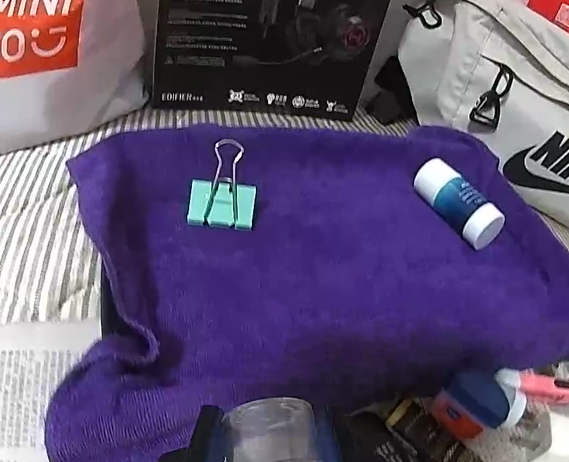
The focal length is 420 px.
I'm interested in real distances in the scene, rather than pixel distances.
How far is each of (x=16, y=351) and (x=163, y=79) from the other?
28.2 centimetres

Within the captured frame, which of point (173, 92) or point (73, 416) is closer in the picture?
point (73, 416)

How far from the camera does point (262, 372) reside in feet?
0.62

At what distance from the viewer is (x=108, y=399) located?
0.13m

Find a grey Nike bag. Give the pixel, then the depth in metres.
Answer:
[546, 115], 0.340 metres

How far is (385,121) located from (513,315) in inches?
10.98

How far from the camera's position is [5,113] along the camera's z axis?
26.5 centimetres

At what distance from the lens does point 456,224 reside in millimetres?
305

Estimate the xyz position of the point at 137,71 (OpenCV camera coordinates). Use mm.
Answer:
(-135, -156, 354)

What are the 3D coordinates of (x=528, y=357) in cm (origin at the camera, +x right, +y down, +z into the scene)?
(15.0, 6.9, 21.0)

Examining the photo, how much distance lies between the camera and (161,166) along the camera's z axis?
277 millimetres

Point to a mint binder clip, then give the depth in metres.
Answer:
(222, 201), 0.261 metres

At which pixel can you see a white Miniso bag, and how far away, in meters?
[21, 21], 0.219 meters

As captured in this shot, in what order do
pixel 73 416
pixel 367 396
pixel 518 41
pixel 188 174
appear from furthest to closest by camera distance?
pixel 518 41 → pixel 188 174 → pixel 367 396 → pixel 73 416

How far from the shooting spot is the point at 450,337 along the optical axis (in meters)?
0.23

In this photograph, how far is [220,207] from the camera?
261 mm

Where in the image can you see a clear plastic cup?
(269,439)

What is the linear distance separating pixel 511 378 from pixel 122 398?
203mm

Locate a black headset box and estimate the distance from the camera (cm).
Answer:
(277, 1), 33.4 cm

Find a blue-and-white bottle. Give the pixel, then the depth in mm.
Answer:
(460,201), 299 mm

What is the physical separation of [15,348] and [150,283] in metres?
0.08

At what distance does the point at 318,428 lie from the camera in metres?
0.11

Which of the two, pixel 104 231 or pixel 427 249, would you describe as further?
pixel 427 249
